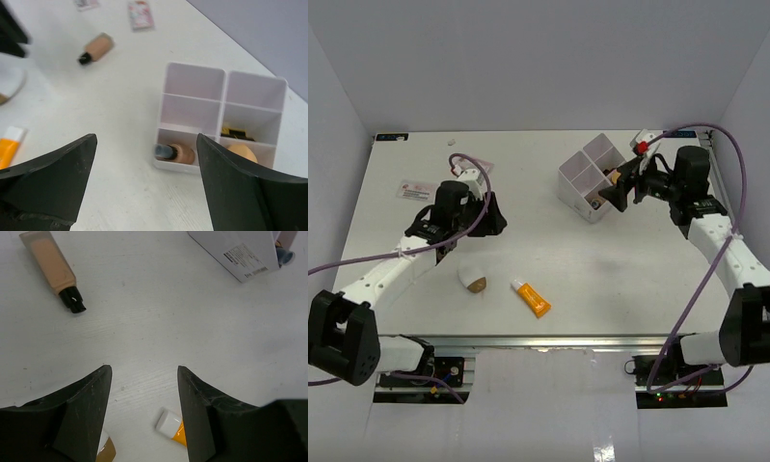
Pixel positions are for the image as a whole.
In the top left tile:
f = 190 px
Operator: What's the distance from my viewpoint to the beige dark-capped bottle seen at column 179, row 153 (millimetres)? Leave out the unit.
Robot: 309
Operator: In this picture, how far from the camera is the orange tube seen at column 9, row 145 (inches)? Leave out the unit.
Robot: 13.8
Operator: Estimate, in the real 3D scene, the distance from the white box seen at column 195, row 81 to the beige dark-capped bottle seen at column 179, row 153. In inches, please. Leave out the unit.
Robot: 4.9
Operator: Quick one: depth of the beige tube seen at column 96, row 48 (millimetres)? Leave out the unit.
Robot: 446
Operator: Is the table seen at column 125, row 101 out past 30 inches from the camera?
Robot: no
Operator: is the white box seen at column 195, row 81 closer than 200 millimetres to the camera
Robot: no
